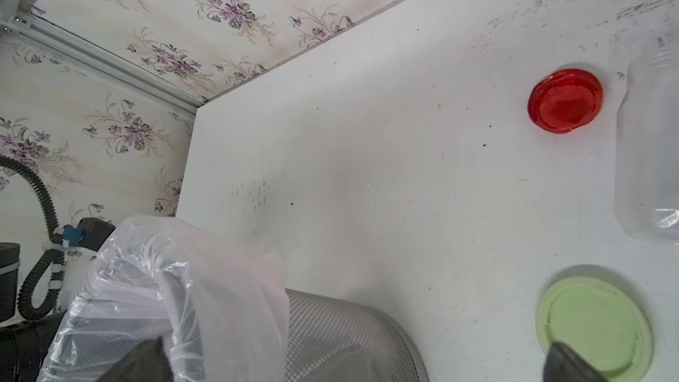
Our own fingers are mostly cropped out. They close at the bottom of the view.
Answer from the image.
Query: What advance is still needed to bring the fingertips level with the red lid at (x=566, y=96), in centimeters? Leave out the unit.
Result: 29.5
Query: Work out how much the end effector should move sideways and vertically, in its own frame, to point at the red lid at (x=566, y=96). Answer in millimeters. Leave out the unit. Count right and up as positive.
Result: (212, -33)
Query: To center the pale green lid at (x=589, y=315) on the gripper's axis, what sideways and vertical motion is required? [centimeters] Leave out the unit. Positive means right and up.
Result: (19.5, -16.4)
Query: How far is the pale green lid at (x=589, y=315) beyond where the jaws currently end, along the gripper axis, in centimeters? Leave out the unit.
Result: 15.8
